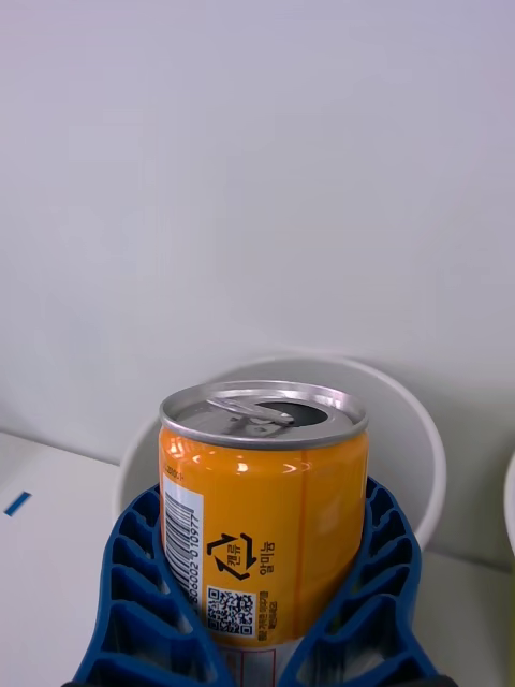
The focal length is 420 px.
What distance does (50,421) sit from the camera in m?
0.50

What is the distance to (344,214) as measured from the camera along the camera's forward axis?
9.98 inches

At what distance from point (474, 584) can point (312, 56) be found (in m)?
0.40

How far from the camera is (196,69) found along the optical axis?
0.23 meters

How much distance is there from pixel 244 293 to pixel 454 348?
0.500 ft

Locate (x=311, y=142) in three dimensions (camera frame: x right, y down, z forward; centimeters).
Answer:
(3.1, -11.3, 23.4)

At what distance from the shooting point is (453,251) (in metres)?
0.24

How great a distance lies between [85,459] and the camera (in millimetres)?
477

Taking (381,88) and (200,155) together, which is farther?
(200,155)

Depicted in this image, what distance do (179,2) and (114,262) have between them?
6.97 inches

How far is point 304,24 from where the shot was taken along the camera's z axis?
204 millimetres

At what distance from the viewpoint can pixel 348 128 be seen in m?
0.22

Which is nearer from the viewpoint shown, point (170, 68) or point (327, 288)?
point (170, 68)

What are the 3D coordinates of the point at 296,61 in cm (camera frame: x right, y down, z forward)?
(2.1, -14.5, 21.3)

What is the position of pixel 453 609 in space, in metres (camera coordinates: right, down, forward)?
(0.158, 0.212, 0.333)

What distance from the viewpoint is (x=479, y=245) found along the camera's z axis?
236mm

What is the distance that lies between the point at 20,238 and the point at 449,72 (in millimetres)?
323

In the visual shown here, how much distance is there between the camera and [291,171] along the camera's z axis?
0.815ft

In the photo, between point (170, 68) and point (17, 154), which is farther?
point (17, 154)

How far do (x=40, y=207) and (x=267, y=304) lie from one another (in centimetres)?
18.9

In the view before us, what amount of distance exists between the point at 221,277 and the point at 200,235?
35mm

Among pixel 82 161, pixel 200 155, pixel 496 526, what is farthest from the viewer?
pixel 496 526

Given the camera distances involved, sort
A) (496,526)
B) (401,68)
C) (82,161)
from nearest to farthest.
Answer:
(401,68) → (82,161) → (496,526)
